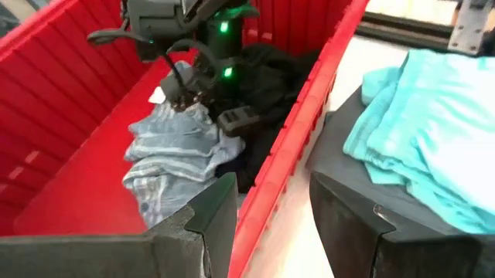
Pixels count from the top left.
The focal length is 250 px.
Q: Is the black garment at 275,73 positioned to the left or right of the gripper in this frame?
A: right
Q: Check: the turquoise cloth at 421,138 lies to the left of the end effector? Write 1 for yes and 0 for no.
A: 0
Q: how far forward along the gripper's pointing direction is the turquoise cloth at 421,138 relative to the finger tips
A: 20.3 centimetres
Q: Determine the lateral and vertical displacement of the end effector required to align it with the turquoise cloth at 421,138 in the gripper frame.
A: right by 20.8 centimetres and down by 4.8 centimetres
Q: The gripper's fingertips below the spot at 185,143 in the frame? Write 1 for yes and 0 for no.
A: 1
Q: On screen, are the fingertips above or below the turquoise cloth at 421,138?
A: below
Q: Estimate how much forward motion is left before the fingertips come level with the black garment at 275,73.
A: 29.3 centimetres
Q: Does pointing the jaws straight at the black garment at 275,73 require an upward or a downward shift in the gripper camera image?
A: up
